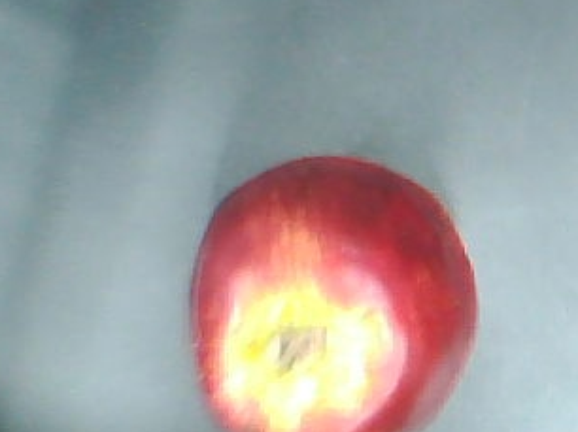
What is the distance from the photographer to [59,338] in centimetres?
28.2

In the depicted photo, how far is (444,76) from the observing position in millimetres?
263

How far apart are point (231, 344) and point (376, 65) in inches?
3.92

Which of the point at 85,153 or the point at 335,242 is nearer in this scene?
the point at 335,242

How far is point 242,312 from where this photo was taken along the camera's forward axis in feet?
0.68

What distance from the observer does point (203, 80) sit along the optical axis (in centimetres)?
27.1

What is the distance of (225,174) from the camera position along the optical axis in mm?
273

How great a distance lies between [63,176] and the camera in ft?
0.91

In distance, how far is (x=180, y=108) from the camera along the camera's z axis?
0.27 m

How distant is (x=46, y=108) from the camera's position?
10.89 inches

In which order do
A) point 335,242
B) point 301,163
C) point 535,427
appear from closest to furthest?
point 335,242, point 301,163, point 535,427

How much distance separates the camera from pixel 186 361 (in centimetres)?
27.9

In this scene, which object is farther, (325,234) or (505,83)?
(505,83)

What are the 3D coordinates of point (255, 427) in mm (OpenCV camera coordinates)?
(-7, 46, 205)

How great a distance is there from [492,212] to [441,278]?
0.07 m

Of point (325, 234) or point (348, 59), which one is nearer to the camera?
point (325, 234)

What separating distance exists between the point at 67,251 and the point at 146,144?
0.04 m

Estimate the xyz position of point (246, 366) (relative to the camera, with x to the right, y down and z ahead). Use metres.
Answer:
(-0.009, 0.033, 0.204)

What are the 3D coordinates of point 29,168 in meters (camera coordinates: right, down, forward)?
(-0.076, -0.014, 0.279)

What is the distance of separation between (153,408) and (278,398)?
91mm

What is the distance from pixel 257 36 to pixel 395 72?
41 millimetres

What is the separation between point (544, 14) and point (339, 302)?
11.4 cm

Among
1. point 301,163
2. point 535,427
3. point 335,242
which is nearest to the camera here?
point 335,242
